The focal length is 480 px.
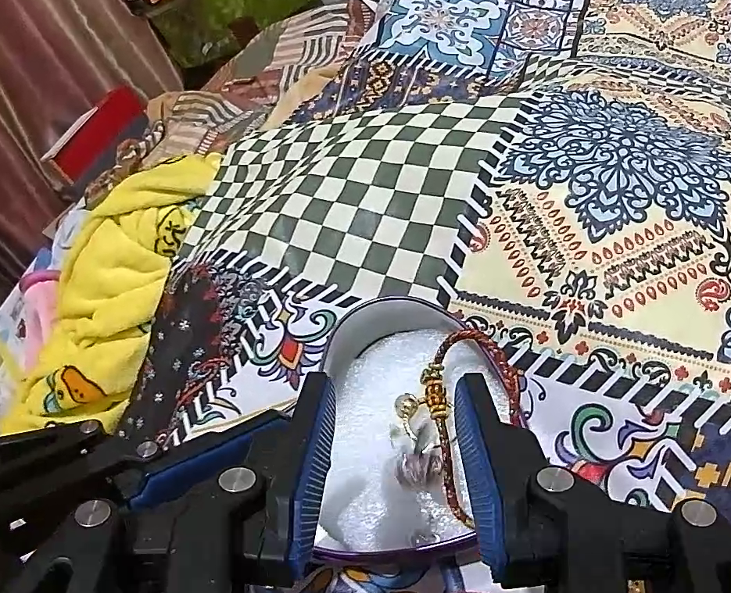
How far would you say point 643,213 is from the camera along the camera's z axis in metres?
0.17

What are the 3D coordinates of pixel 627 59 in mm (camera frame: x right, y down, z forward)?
(243, -219, 363)

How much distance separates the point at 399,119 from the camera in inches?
10.65

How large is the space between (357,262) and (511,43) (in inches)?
13.87

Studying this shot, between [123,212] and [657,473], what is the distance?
1.687 ft

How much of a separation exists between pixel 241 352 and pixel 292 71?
2.619ft

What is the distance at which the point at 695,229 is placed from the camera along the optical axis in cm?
16.3

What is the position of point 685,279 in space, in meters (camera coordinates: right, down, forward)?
(0.123, -0.005, 0.156)

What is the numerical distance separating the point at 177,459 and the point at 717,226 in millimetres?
218

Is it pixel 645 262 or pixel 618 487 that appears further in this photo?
pixel 645 262

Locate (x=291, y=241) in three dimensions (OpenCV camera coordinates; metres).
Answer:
(-0.040, -0.029, 0.257)

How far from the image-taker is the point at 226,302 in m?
0.26

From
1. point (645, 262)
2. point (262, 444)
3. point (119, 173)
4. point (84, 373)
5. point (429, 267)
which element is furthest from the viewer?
point (119, 173)

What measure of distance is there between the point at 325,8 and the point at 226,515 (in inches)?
42.38

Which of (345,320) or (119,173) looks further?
(119,173)

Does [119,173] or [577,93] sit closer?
[577,93]

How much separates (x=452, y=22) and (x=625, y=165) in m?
0.34

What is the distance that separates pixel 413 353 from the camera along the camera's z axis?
0.18 metres

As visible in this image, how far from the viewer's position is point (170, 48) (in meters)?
1.50

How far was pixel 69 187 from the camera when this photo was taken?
1047 mm

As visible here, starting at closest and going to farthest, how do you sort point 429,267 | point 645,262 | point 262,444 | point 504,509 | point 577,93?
point 504,509 → point 262,444 → point 645,262 → point 429,267 → point 577,93

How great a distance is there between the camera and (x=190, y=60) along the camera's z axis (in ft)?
5.00

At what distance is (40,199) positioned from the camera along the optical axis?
4.660 feet
